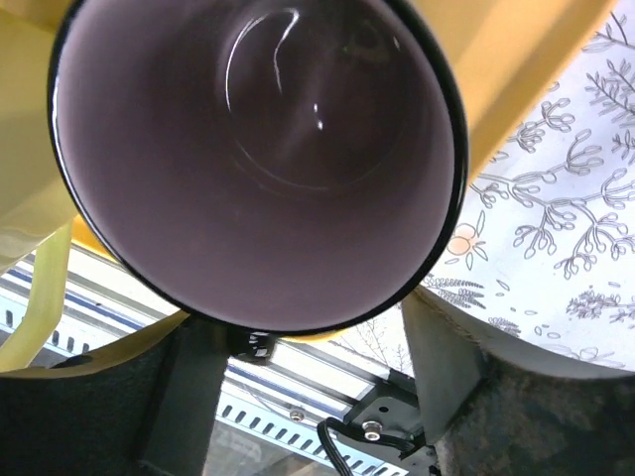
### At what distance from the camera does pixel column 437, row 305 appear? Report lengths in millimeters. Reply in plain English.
Looking through the camera, pixel column 437, row 305 is about 115 mm away.

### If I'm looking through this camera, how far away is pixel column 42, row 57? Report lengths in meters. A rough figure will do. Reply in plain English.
The range from the camera to pixel column 42, row 57 is 0.12 m.

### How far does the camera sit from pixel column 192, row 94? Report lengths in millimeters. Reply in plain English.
The estimated depth of pixel column 192, row 94 from the camera is 116 mm.

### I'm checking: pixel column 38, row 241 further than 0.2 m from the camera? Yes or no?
No.

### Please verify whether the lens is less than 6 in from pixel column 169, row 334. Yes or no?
Yes.

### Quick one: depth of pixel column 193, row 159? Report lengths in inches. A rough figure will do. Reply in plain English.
The estimated depth of pixel column 193, row 159 from the camera is 5 in.

